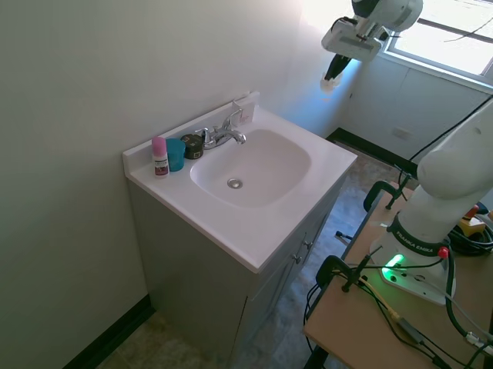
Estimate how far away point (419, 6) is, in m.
0.72
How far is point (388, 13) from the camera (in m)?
0.72
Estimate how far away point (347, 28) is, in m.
0.84
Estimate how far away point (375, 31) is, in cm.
84.7
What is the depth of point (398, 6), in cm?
71.0
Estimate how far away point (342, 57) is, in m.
0.92
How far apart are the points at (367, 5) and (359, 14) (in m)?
0.03
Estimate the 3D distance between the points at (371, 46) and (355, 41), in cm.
7.1
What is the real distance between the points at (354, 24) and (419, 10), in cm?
16.8
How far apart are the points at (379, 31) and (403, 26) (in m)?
0.11
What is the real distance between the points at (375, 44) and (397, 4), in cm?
21.4
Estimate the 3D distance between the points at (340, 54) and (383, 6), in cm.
20.7
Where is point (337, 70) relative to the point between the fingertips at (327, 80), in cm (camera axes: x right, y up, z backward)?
2.2, 1.9, 3.7
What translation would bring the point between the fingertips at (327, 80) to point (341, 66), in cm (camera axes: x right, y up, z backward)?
3.2, 2.8, 4.5
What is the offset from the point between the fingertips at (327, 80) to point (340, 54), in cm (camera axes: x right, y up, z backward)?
1.4, 4.7, 9.2
